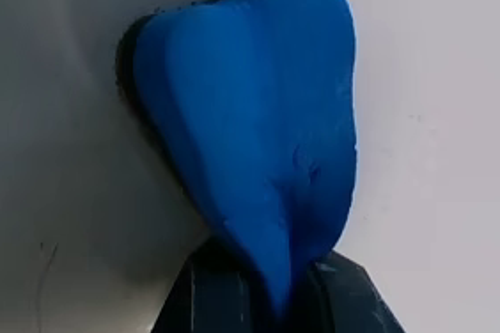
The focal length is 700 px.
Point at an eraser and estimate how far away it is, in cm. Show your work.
Pixel: (256, 135)
Edges: (205, 0), (345, 220)
Size in pixels = √((345 - 205)² + (220 - 0)²) = 261 px
Physical size ≈ 4.1 cm
Distance = focal length · physical size / size in pixels = 700 · 4.1 / 261 = 11.0 cm
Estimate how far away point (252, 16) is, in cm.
10.1
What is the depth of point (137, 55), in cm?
10.3
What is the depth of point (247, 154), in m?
0.105
